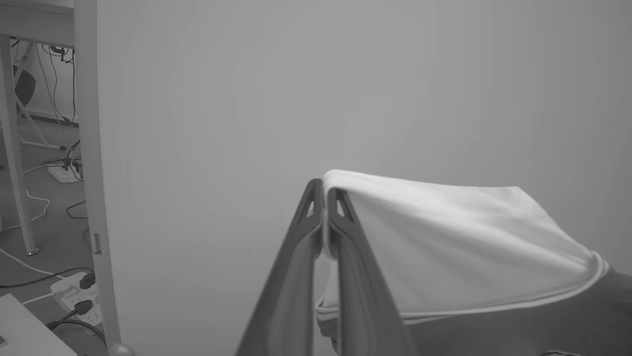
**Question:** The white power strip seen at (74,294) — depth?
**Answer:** 58.9 cm

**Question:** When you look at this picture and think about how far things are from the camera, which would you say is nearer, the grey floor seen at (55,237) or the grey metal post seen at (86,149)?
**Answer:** The grey metal post

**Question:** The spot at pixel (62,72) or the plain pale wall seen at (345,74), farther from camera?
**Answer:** The spot at pixel (62,72)

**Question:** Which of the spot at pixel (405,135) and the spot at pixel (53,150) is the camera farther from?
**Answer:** The spot at pixel (53,150)

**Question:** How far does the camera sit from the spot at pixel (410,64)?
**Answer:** 20.5 cm

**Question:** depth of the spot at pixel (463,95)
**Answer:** 21.1 cm

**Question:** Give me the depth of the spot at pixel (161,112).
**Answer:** 22.7 cm

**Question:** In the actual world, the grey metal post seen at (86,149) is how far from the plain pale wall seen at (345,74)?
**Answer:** 27.6 cm

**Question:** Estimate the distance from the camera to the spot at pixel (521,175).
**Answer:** 23.0 cm

